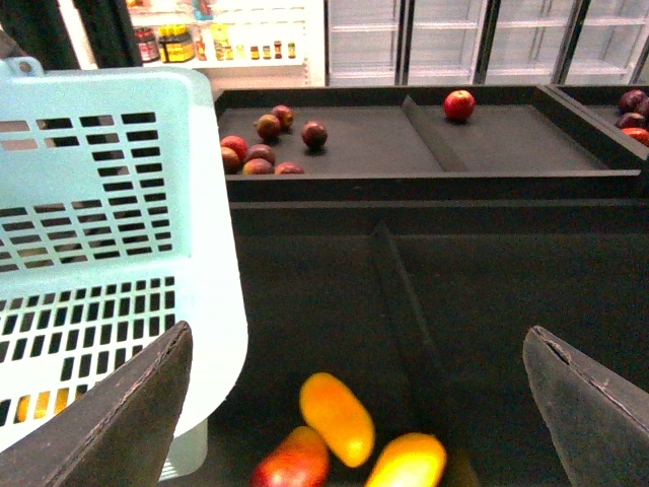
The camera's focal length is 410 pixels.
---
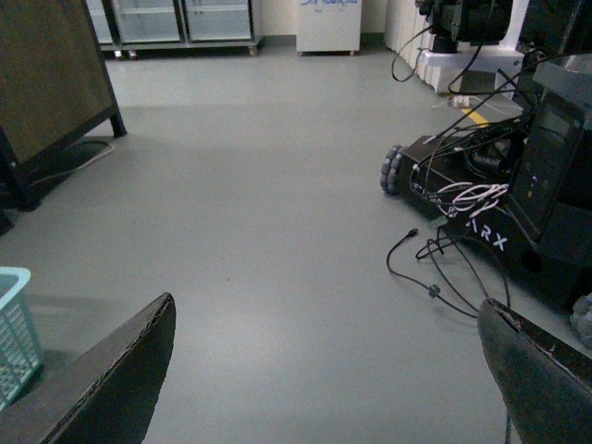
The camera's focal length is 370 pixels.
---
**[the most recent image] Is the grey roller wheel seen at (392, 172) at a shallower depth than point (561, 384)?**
Nope.

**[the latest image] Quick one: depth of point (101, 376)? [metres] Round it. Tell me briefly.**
Roughly 0.07 metres.

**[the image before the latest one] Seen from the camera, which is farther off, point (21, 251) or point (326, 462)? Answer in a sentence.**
That's point (326, 462).

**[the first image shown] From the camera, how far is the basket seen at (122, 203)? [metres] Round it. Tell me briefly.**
Somewhere near 0.37 metres.

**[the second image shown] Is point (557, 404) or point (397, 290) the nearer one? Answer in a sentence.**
I'd say point (557, 404).

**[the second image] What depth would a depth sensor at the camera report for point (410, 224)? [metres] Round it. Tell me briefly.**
Approximately 1.04 metres.

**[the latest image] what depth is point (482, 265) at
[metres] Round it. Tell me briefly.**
0.88 metres or so.

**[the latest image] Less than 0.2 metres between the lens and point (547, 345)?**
Yep.

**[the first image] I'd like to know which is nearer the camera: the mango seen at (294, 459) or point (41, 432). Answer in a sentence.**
Point (41, 432) sits closer.

